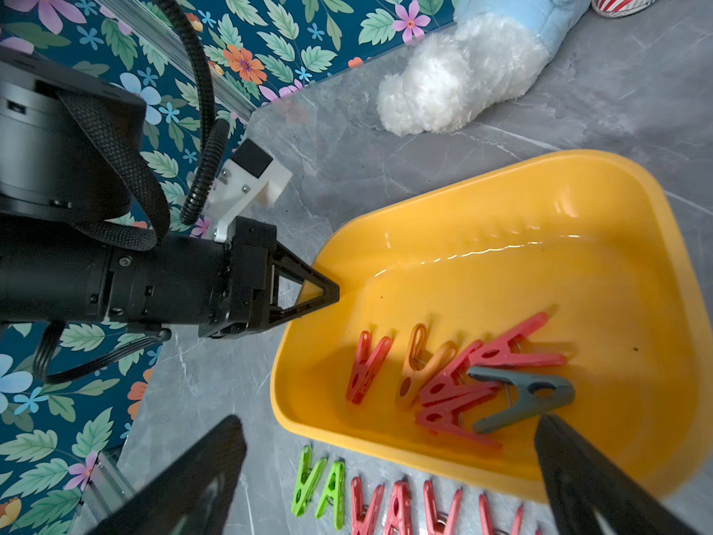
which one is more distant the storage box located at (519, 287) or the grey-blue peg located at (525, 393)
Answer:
Comparing how far the storage box located at (519, 287) and the grey-blue peg located at (525, 393) are from the camera, the farther is the storage box.
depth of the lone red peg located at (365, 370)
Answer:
The picture puts the lone red peg located at (365, 370) at a depth of 11.2 in.
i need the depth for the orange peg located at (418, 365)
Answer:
As far as I can tell, the orange peg located at (418, 365) is 10.5 in from the camera.
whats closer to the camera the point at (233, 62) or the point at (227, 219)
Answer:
Of the point at (227, 219) and the point at (233, 62), the one nearer the lens is the point at (227, 219).
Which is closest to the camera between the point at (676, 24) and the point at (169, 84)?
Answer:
For the point at (676, 24) versus the point at (169, 84), closer to the camera is the point at (676, 24).
